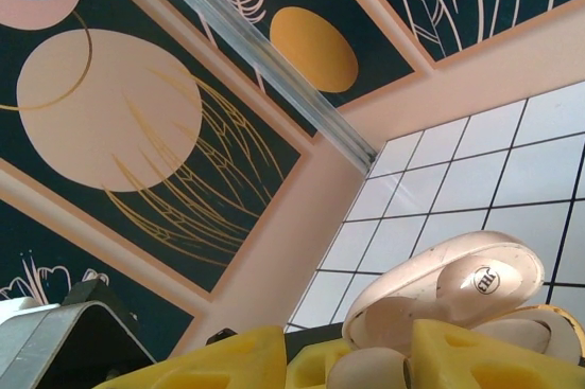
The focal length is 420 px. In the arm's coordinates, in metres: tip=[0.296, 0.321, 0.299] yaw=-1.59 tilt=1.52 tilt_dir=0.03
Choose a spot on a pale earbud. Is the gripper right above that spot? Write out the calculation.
Pale earbud: at (368, 381)
Going straight down, the gripper lands at: (350, 347)
Offset right in the picture ~ 0.003 m
Offset up in the picture ~ -0.009 m
Picture right, in the arm's axes = (cos(yaw), sin(yaw)) = (cos(-1.59), sin(-1.59)) = (-0.019, -1.000)
Picture up, in the arm's axes = (-sin(yaw), cos(yaw)) = (1.000, -0.019)
Move = offset right * picture right + offset up * picture up = 0.003 * (-0.019, -1.000) + (-0.009) * (1.000, -0.019) = (-0.009, -0.003) m
Target = tip + move = (0.296, 0.321) + (-0.009, -0.003) = (0.287, 0.318) m
Length of the move = sqrt((-0.009)**2 + (-0.003)**2) = 0.009 m
Lined up (within 0.02 m)? 0.009 < 0.02, so yes
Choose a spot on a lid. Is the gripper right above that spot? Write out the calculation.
Lid: at (475, 277)
Going straight down, the gripper lands at: (350, 347)
Offset right in the picture ~ 0.028 m
Offset up in the picture ~ 0.013 m
Picture right, in the arm's axes = (cos(yaw), sin(yaw)) = (cos(-1.59), sin(-1.59)) = (-0.019, -1.000)
Picture up, in the arm's axes = (-sin(yaw), cos(yaw)) = (1.000, -0.019)
Move = offset right * picture right + offset up * picture up = 0.028 * (-0.019, -1.000) + 0.013 * (1.000, -0.019) = (0.012, -0.028) m
Target = tip + move = (0.296, 0.321) + (0.012, -0.028) = (0.308, 0.293) m
Length of the move = sqrt(0.012**2 + (-0.028)**2) = 0.030 m
Lined up (within 0.02 m)? 0.030 >= 0.02, so no
